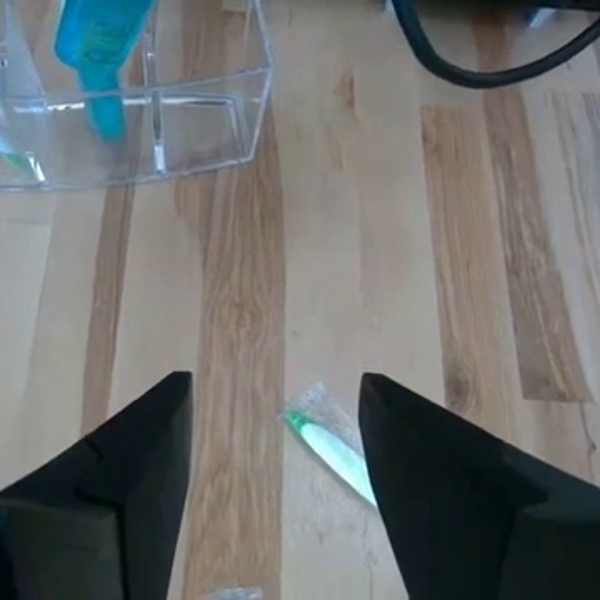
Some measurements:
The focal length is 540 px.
Q1. How much space is there between your fingertips and the wrapped green brush at x=334, y=454?
(A) 174 millimetres
(B) 81 millimetres
A1. A

